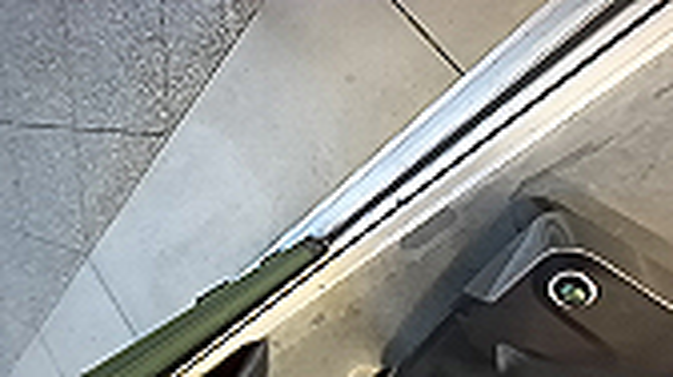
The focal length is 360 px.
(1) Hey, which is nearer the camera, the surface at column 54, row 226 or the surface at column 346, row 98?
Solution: I'd say the surface at column 346, row 98.
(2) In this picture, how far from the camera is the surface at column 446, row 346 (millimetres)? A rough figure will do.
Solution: The depth is 661 mm.
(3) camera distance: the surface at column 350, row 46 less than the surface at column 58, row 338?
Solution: Yes.
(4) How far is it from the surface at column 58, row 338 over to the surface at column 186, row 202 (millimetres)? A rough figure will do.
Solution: Somewhere around 1310 mm.
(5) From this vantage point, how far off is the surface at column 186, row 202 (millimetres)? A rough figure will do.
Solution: Its depth is about 1225 mm.
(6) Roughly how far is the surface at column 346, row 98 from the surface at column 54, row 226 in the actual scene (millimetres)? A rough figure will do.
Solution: Approximately 1565 mm.
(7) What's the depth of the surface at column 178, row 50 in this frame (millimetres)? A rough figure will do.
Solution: Close to 1121 mm.
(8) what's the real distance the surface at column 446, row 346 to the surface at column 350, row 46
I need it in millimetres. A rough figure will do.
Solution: They're about 685 mm apart.
